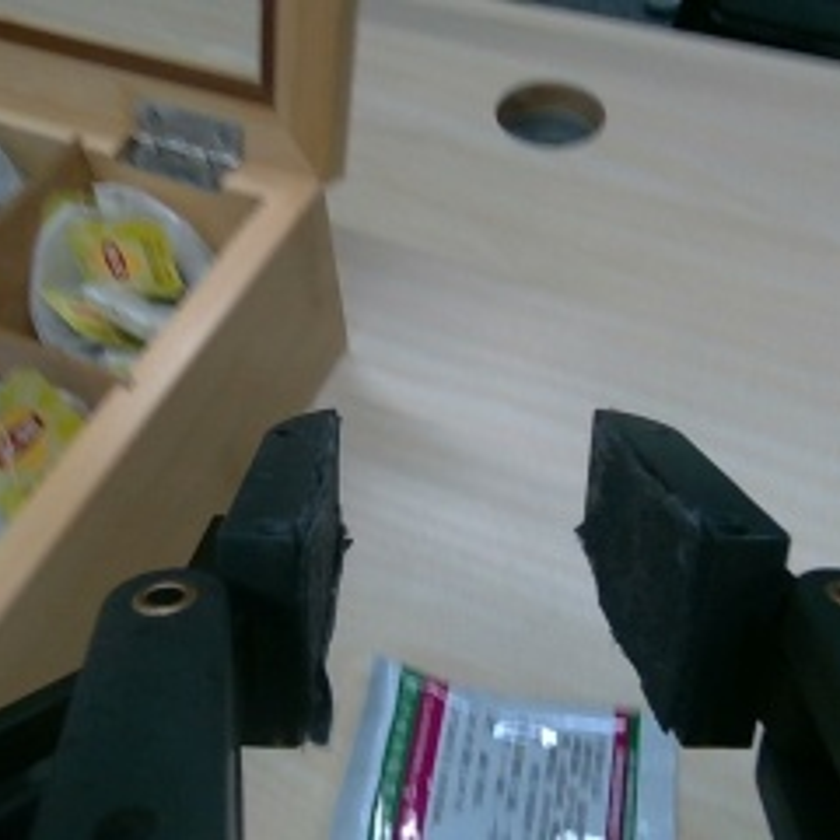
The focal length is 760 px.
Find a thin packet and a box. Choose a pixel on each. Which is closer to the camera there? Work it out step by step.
Thin packet: pixel (477, 764), depth ≈ 19.9 cm
Box: pixel (50, 85), depth ≈ 23.7 cm
Comparison: 19.9 < 23.7
Answer: thin packet
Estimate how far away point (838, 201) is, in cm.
30.9
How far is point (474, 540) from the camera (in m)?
0.234
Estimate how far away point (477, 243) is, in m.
0.304
